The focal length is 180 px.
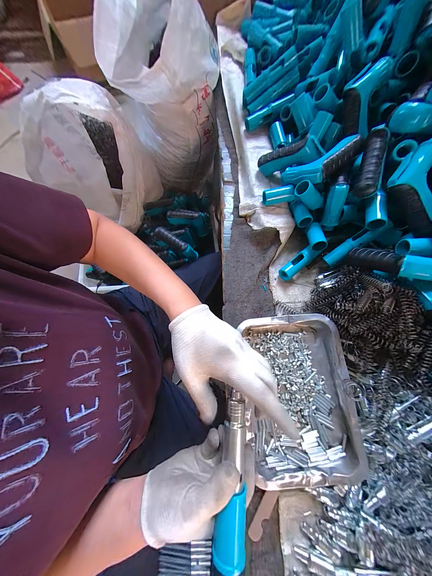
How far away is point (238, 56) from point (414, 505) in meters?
1.030

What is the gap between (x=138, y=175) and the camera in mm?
612

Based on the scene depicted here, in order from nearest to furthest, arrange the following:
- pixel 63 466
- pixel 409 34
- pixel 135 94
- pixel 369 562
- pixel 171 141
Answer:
pixel 63 466
pixel 369 562
pixel 409 34
pixel 135 94
pixel 171 141

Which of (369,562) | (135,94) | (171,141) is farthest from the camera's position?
(171,141)

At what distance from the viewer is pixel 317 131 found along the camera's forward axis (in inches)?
14.23

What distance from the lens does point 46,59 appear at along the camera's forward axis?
1267 mm

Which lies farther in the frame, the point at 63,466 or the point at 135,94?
the point at 135,94

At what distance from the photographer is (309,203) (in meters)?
0.364

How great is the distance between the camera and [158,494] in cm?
20.0

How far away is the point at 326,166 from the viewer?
0.334m

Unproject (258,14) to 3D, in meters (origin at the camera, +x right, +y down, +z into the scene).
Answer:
(0.115, -0.742, 0.497)

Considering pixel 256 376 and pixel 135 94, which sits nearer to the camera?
pixel 256 376

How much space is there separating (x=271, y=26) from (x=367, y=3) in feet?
0.863

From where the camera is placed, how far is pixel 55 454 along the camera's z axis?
172 millimetres

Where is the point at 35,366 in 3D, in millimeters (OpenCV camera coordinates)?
(-174, 75, 177)

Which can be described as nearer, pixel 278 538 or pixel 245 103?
pixel 278 538

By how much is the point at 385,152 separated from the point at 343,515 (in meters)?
0.575

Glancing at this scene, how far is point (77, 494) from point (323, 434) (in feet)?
1.143

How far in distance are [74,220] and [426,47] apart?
2.035ft

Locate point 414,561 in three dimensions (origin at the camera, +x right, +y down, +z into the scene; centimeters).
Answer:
(26.1, 36.0, 24.2)

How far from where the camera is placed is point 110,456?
0.221 metres

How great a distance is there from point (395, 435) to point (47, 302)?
52.6 centimetres

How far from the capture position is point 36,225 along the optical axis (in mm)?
201
